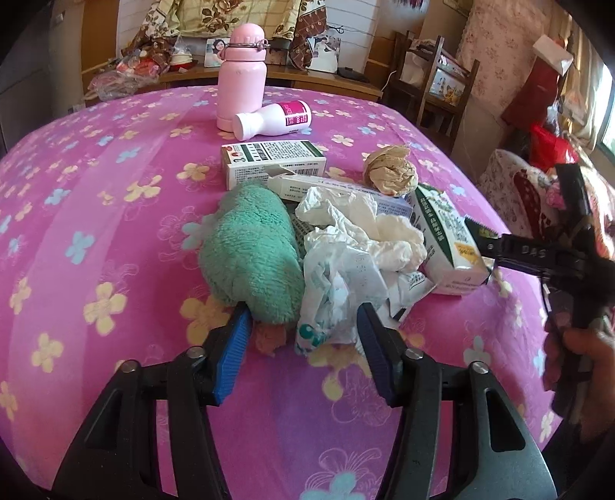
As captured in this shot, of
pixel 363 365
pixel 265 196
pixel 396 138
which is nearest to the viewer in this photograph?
pixel 363 365

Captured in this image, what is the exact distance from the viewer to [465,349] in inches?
5.80

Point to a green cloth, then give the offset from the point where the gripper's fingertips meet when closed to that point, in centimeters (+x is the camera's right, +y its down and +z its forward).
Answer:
[250, 250], offset (-2.7, -3.5, -1.4)

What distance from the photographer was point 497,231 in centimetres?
27.8

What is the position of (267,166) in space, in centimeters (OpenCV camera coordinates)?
(-3.5, -8.0, 21.0)

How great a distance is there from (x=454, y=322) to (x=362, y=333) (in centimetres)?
11.4

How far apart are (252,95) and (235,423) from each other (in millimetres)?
351

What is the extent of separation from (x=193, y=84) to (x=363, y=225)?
1.410 m

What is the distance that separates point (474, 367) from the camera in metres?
0.062

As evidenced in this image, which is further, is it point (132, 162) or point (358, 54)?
point (358, 54)

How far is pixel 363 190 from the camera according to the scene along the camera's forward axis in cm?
18.6

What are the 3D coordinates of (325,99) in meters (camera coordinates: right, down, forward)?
(0.053, -0.390, 0.519)

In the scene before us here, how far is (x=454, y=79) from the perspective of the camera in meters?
0.932

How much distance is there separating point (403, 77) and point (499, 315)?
5.268ft

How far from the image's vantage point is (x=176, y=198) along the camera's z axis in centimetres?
19.8

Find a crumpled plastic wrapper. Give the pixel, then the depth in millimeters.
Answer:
(338, 292), 119 millimeters

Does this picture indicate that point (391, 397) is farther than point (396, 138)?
No

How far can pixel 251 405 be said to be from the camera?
107 mm

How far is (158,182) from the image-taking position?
20.8 centimetres
